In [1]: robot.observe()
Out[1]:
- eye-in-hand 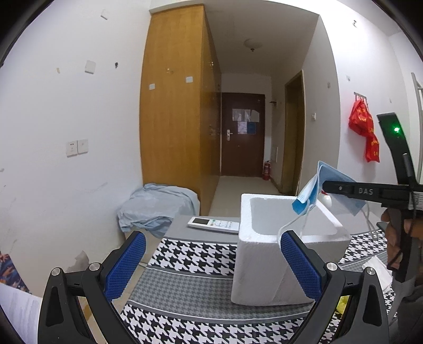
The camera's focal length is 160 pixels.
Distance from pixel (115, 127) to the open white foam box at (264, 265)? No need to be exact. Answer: 50 inches
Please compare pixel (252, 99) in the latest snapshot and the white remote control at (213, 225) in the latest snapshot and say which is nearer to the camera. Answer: The white remote control at (213, 225) in the latest snapshot
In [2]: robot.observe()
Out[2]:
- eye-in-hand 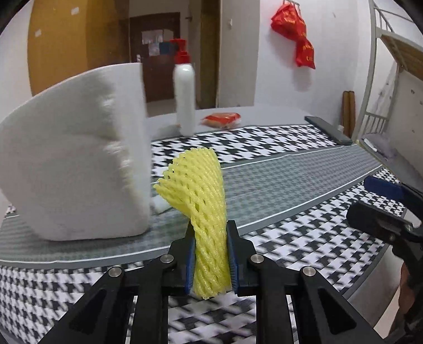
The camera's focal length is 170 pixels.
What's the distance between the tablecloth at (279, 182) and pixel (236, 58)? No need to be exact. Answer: 63 inches
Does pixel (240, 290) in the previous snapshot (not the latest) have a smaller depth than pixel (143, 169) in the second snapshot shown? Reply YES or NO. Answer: NO
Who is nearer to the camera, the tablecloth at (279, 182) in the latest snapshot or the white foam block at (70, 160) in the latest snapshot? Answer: The white foam block
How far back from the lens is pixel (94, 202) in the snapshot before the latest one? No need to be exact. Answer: 34 inches
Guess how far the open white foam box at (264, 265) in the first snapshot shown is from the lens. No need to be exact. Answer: 8 inches
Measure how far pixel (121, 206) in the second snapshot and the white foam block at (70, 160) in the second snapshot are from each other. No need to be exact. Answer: 2 inches
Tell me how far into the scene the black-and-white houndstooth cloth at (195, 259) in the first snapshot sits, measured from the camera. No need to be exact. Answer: 14 inches
